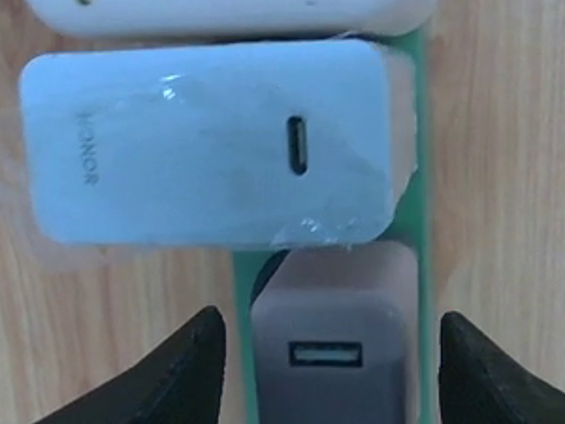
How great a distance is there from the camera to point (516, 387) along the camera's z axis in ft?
0.331

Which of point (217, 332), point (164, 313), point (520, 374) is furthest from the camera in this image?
point (164, 313)

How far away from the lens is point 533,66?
0.174 metres

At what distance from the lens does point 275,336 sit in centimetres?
12.1

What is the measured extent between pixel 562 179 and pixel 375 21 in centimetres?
9.9

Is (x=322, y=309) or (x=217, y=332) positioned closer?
(x=322, y=309)

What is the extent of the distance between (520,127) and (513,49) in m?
0.019

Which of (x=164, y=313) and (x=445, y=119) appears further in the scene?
(x=164, y=313)

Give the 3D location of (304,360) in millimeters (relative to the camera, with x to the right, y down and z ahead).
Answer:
(4, 25, 122)

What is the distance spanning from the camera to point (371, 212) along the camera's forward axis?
102 millimetres

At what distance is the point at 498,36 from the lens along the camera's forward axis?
0.174m

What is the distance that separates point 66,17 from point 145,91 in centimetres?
1.5

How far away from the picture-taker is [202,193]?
107 millimetres

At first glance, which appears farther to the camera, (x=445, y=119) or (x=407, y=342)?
(x=445, y=119)

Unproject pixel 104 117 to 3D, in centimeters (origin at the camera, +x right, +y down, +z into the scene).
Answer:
(-2.5, -1.3, 10.8)

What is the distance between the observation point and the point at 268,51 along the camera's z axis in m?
0.101

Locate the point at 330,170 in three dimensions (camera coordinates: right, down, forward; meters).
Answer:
(0.007, -0.006, 0.102)

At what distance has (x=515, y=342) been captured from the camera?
0.618ft

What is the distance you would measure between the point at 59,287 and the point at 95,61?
4.91 inches

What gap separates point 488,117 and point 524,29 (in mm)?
22

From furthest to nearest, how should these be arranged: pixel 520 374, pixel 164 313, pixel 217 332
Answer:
pixel 164 313 → pixel 217 332 → pixel 520 374

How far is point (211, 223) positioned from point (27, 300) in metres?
0.133

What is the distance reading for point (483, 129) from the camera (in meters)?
0.180
